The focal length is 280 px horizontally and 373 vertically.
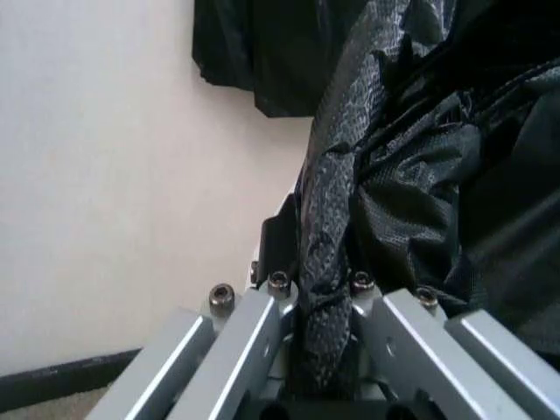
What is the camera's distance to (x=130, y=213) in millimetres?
392

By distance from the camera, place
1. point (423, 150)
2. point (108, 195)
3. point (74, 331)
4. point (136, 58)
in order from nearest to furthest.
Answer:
1. point (423, 150)
2. point (136, 58)
3. point (108, 195)
4. point (74, 331)

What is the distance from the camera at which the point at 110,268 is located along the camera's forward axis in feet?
1.357

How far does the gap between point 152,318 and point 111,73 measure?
0.297m

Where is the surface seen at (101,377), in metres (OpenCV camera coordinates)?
(-0.305, 0.207, 0.474)

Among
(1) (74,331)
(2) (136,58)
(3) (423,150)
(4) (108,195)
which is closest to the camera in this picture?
(3) (423,150)

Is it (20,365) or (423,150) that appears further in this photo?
(20,365)

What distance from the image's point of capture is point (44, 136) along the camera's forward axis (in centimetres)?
32.2

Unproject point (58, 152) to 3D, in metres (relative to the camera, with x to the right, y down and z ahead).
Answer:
(-0.267, -0.056, 0.333)

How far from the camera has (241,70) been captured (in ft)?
1.103

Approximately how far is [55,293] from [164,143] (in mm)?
232

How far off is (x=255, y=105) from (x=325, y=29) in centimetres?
10.7

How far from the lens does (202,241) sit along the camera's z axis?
0.449m

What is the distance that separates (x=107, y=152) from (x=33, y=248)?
14.1 cm

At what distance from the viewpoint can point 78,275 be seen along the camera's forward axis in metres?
0.400

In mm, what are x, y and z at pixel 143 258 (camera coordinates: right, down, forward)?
(-208, 50, 425)

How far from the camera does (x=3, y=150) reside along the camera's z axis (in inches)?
12.35

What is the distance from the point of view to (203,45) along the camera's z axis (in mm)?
323

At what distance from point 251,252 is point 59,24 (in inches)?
13.27

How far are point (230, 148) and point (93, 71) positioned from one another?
0.574 ft

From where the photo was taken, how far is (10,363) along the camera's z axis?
417mm

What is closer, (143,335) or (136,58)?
(136,58)
